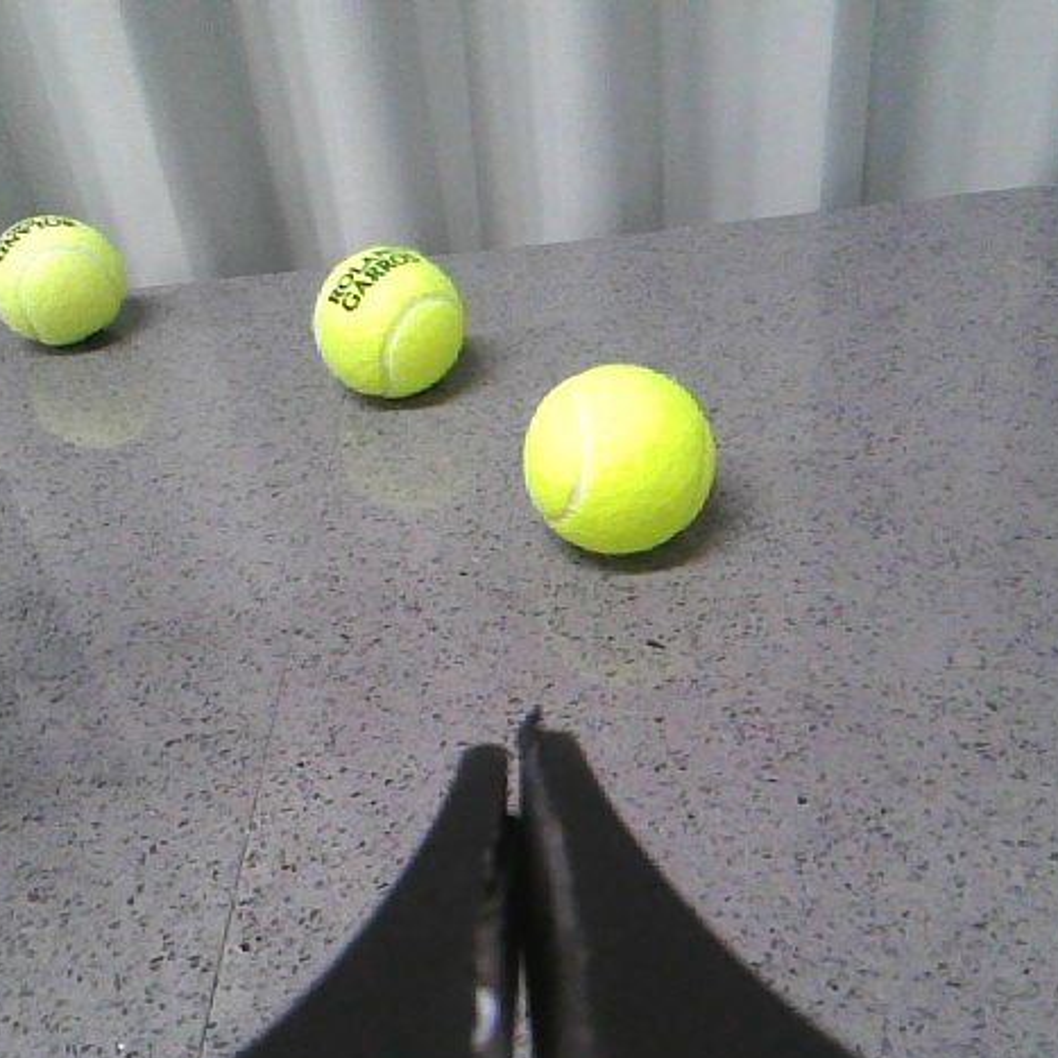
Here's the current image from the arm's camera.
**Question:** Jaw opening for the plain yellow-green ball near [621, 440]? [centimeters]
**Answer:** 6.5 cm

